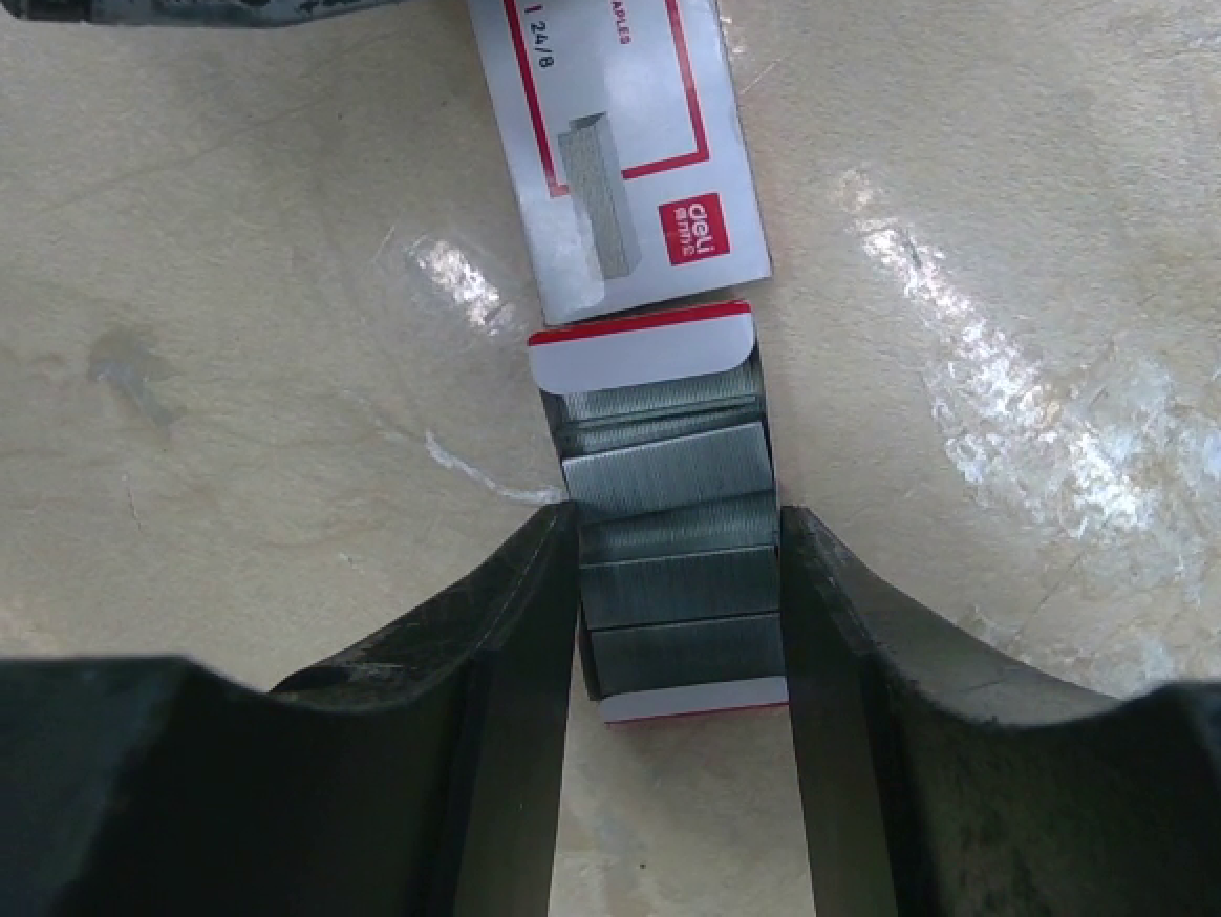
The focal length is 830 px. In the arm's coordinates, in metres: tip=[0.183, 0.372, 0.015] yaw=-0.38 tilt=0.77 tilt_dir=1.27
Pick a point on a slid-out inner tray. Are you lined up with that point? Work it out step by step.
Slid-out inner tray: at (640, 351)
Where the gripper would land if lowered vertically: (680, 525)
Gap right in the image ≈ -0.005 m
Gap up in the image ≈ 0.031 m
Image right, in the arm's axes = (cos(yaw), sin(yaw)) = (cos(-0.38), sin(-0.38)) = (0.929, -0.371)
Image up, in the arm's axes = (-sin(yaw), cos(yaw)) = (0.371, 0.929)
Move = gap right * image right + gap up * image up = -0.005 * (0.929, -0.371) + 0.031 * (0.371, 0.929) = (0.007, 0.031) m
Goal = tip + move = (0.183, 0.372) + (0.007, 0.031) = (0.190, 0.403) m
Distance to move = sqrt(0.007^2 + 0.031^2) = 0.032 m
Lined up (within 0.02 m)? 0.032 >= 0.02, so no
